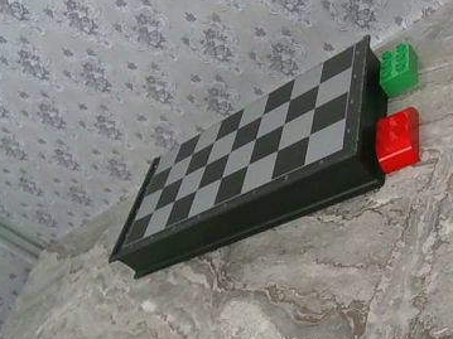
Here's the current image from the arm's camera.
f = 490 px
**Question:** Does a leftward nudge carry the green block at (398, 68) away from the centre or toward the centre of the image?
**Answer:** toward the centre

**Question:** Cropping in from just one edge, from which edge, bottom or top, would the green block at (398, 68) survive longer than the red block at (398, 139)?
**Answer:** bottom

